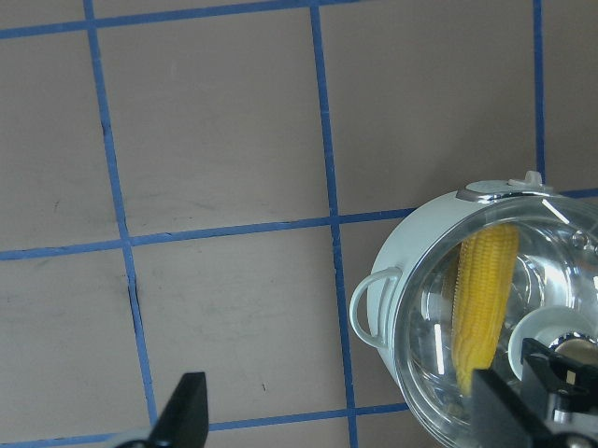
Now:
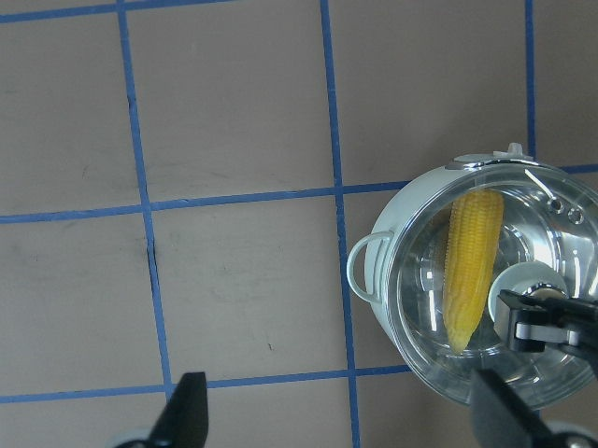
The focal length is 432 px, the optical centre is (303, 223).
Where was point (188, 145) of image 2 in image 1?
[170, 174]
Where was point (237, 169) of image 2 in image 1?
[224, 199]
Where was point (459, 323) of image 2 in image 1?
[469, 365]
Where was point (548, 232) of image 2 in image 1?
[566, 267]
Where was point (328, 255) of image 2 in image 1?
[325, 289]
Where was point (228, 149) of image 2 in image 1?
[214, 178]
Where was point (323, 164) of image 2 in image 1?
[318, 192]
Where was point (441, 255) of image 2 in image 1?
[449, 289]
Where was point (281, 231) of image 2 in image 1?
[274, 264]
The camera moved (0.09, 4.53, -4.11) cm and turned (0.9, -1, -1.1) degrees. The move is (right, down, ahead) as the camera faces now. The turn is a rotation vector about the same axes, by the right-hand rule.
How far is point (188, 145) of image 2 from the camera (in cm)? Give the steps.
Same point in image 1: (170, 174)
Lens distortion: small
Without the rotation = (170, 174) rotated by (-0.9, 1, 1.1) degrees = (179, 179)
Parallax in y = 179 − 145 = 34 px
Pixels from centre = 179 − 223 = -44 px
Depth = (focal length × move down − pixels from centre × move ahead) ÷ parallax = (432 × 4.53 − (-44) × (-4.11)) ÷ 34 = (1956.96 − 180.84) ÷ 34 = 1776.12 ÷ 34 = 52.2 cm
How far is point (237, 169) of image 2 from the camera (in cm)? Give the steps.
Same point in image 1: (224, 199)
Lens distortion: small
Without the rotation = (224, 199) rotated by (-0.9, 1, 1.1) degrees = (232, 204)
Parallax in y = 204 − 169 = 35 px
Pixels from centre = 204 − 223 = -19 px
Depth = (focal length × move down − pixels from centre × move ahead) ÷ parallax = (432 × 4.53 − (-19) × (-4.11)) ÷ 35 = (1956.96 − 78.09) ÷ 35 = 1878.87 ÷ 35 = 53.7 cm
